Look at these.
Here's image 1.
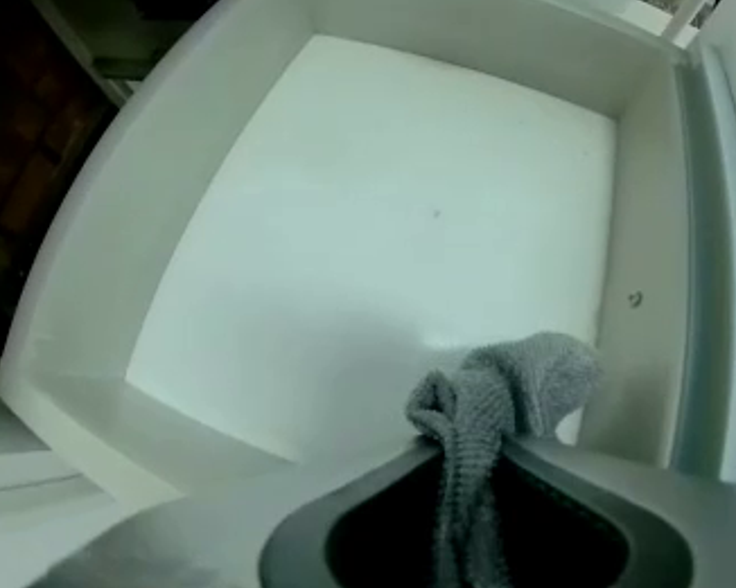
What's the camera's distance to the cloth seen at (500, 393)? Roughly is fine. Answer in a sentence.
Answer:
Along the camera's viewing axis, the cloth seen at (500, 393) is 99 millimetres out.
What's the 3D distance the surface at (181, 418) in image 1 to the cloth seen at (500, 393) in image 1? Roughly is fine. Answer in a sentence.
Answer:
The Euclidean distance from the surface at (181, 418) in image 1 to the cloth seen at (500, 393) in image 1 measures 142 millimetres.
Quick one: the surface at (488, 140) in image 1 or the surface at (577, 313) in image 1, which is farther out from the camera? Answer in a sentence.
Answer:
Between the surface at (577, 313) in image 1 and the surface at (488, 140) in image 1, the one lying at greater depth is the surface at (488, 140) in image 1.
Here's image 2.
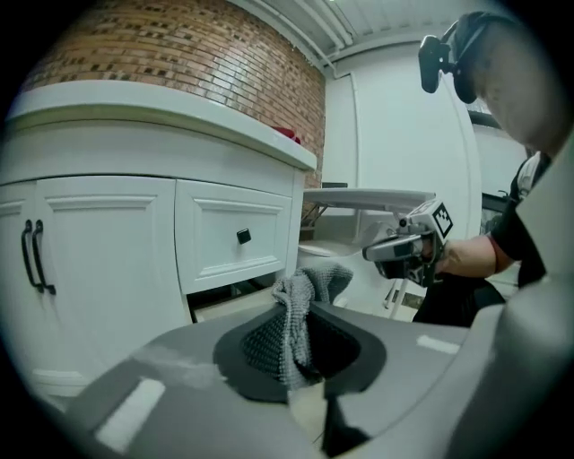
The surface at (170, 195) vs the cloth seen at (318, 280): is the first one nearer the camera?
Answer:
no
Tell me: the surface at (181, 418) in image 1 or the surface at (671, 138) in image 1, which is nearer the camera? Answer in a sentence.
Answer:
Of the two, the surface at (181, 418) in image 1 and the surface at (671, 138) in image 1, the one nearest the camera is the surface at (671, 138) in image 1.
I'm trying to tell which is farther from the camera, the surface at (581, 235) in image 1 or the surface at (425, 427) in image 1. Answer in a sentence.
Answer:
Looking at the surface at (581, 235) in image 1 and the surface at (425, 427) in image 1, the one further back is the surface at (581, 235) in image 1.
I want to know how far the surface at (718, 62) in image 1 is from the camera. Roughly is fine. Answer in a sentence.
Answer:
The camera sees the surface at (718, 62) in image 1 at a depth of 82 millimetres.
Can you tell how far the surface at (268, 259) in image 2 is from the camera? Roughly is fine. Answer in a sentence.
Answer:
The surface at (268, 259) in image 2 appears at a camera distance of 382 millimetres.
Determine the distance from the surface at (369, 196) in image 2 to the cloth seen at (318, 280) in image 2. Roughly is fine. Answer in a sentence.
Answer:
Measured point to point, the surface at (369, 196) in image 2 and the cloth seen at (318, 280) in image 2 are 561 millimetres apart.
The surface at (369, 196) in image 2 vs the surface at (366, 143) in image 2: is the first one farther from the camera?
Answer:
no
